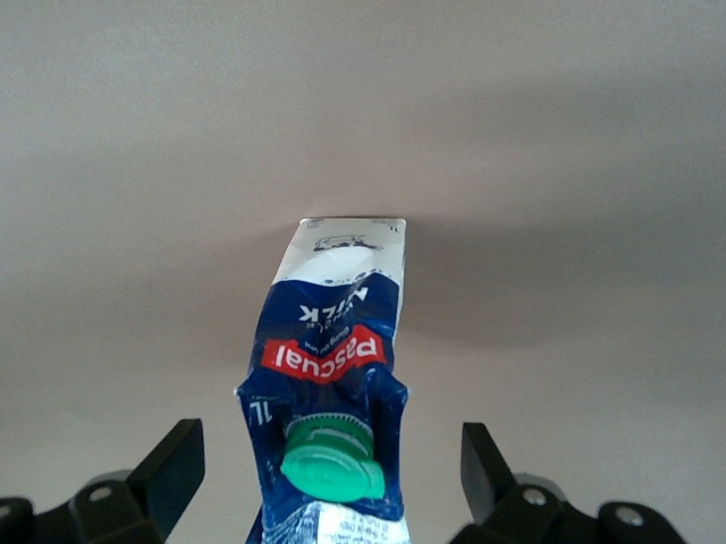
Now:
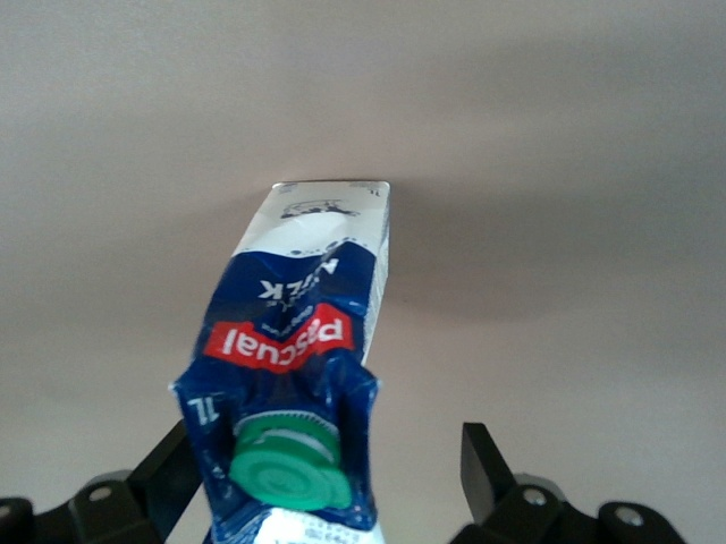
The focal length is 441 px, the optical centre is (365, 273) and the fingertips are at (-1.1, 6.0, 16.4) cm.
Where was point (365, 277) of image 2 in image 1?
[392, 303]
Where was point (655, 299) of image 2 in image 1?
[652, 329]
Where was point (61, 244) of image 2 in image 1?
[104, 270]
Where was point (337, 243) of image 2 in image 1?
[365, 273]
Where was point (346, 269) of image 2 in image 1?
[375, 296]
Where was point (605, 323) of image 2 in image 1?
[605, 351]
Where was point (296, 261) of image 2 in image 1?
[329, 289]
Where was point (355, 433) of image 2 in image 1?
[387, 434]
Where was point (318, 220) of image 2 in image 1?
[347, 253]
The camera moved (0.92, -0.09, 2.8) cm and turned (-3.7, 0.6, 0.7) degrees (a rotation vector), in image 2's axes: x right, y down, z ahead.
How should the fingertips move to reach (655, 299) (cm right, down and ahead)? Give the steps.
Match in image 1: (652, 329)
Lens distortion: small, but the shift is too small to rely on once the turn is undone
Depth by eye ≈ 31.1 cm
Right of the camera ≈ 20.7 cm
Down from the camera ≈ 1.9 cm
From the fingertips = (right, down, depth) - fingertips = (20.7, 1.9, 31.1) - (-1.1, 6.0, 16.4) = (21.8, -4.1, 14.7) cm
Between the fingers? no
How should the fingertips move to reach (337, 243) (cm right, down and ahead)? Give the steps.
Match in image 1: (365, 273)
Lens distortion: small
Corrected for the turn = (365, 273) rotated by (3.7, -0.6, -0.7) degrees = (360, 245)
Disparity in x = 360 - 337 = 23 px
Pixels from centre = 360 - 365 = -5 px
Depth = (focal length * move right - pixels from centre * move ahead) / disparity = (441 * 0.92 - (-5) * 2.8) / 23 = (405.72 - (-14)) / 23 = 419.72 / 23 = 18.2 cm
Right of the camera = (x - centre x) * depth / focal length = (337 - 365) * 18.2 / 441 = -1.2 cm
Down from the camera = (y - centre y) * depth / focal length = (243 - 273) * 18.2 / 441 = -1.2 cm
From the fingertips = (right, down, depth) - fingertips = (-1.2, -1.2, 18.2) - (-1.1, 6.0, 16.4) = (-0.1, -7.2, 1.8) cm
Between the fingers? no
